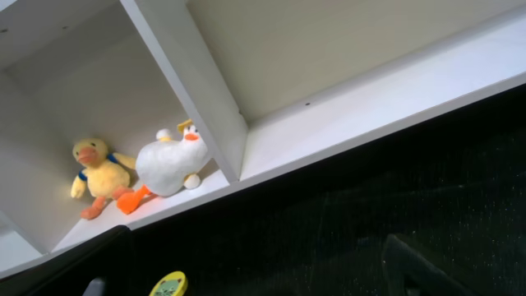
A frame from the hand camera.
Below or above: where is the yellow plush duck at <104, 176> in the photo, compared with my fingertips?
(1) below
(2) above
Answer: 2
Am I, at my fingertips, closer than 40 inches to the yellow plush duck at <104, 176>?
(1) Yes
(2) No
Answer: 1
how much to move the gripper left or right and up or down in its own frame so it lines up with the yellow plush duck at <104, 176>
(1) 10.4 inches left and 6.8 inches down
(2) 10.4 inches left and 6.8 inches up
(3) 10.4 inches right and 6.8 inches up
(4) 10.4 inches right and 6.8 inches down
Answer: 1
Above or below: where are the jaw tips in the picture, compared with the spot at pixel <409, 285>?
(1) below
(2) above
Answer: 2
